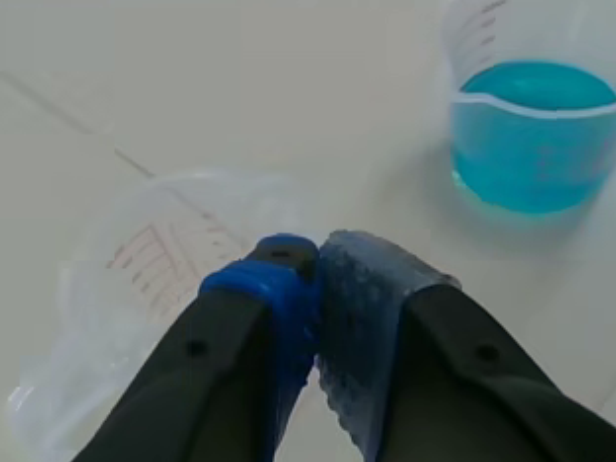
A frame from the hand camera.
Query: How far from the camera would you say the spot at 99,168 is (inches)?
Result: 16.7in
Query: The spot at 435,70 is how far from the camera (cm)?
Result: 43.5cm
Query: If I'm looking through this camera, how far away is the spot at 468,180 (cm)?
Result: 37.5cm
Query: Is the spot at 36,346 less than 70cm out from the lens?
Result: yep
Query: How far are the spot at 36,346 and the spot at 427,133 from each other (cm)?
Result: 22.6cm
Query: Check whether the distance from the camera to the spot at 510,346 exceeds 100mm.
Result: nope
